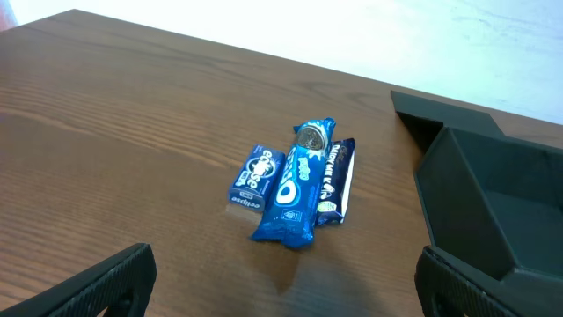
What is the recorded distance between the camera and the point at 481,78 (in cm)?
56.3

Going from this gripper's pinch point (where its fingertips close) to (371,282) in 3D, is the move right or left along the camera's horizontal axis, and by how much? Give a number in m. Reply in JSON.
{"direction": "right", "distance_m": 0.080}

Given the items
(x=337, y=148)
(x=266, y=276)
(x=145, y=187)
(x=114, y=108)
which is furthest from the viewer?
(x=114, y=108)

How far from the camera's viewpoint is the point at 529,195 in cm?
35.9

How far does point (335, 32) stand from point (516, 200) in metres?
0.409

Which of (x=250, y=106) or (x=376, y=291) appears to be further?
(x=250, y=106)

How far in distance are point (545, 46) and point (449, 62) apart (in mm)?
155

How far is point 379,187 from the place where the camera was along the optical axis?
35.1 centimetres

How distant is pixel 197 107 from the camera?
0.410m

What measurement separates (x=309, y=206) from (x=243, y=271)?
0.080 metres

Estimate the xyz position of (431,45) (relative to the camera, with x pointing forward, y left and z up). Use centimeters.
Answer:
(54.3, -28.3, 21.7)

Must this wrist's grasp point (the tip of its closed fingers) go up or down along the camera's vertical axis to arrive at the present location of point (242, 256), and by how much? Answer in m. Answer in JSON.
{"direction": "down", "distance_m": 0.053}

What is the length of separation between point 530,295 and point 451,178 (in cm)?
12.3

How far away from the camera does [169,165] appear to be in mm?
318

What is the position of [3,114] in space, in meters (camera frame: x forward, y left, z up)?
(0.334, 0.331, 0.052)

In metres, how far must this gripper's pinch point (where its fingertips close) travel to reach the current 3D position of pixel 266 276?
0.163

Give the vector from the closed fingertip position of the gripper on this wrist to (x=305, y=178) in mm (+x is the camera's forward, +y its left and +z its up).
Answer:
(186, -23, 15)

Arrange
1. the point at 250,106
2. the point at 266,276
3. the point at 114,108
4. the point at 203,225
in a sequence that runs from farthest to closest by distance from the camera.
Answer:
the point at 250,106 → the point at 114,108 → the point at 203,225 → the point at 266,276

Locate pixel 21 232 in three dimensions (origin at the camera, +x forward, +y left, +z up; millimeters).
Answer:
(236, 219, -61)

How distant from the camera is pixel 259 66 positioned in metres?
0.547

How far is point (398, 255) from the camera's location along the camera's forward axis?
0.282 meters

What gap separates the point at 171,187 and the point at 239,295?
0.133 meters

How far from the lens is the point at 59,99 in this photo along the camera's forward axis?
0.372 metres

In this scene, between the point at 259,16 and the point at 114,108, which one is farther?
the point at 259,16

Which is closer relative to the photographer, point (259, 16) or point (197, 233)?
point (197, 233)

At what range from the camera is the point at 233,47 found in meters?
0.595

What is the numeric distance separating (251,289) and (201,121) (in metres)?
0.237
